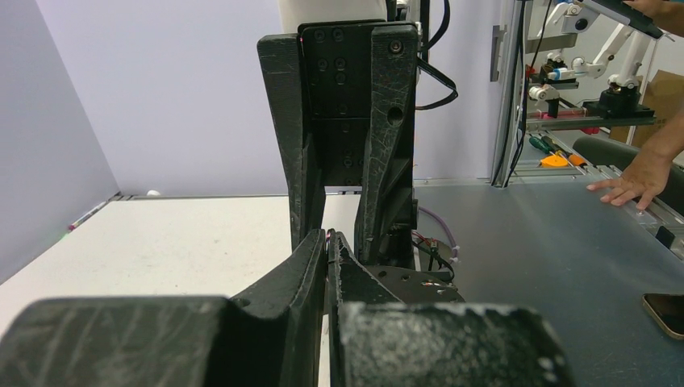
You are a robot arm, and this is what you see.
Q: is the point at column 304, row 303 nearer to camera compared to the point at column 369, row 227
A: yes
Q: Report the depth value at the point at column 598, row 119. Answer in cm. Tell me briefly.
A: 116.0 centimetres from the camera.
Q: Depth estimate for the point at column 214, row 181, please. Answer in cm. Tell me briefly.
A: About 95.5 centimetres.
Q: Please report the distance between the lens and the point at column 400, row 43. Answer in cm. Tell me briefly.
A: Depth: 16.5 centimetres.
